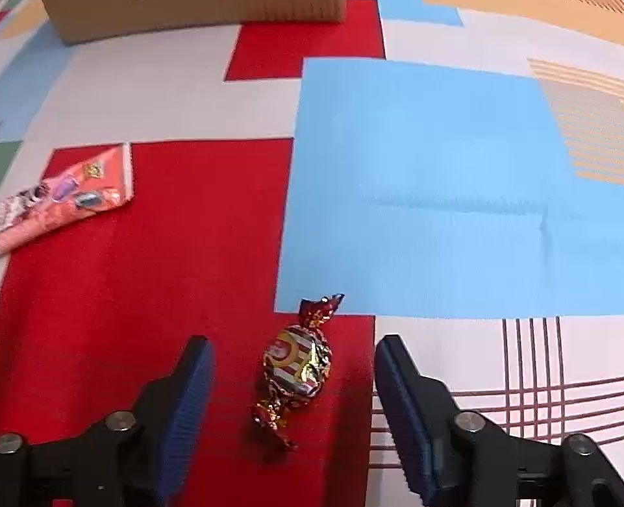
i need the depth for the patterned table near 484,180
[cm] About 17.8cm
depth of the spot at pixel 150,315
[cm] About 15.6cm
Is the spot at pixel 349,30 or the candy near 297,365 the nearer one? The candy near 297,365
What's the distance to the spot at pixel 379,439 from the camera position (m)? About 0.131m
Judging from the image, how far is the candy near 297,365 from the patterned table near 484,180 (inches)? About 5.1in
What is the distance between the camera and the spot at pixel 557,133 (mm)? About 191mm
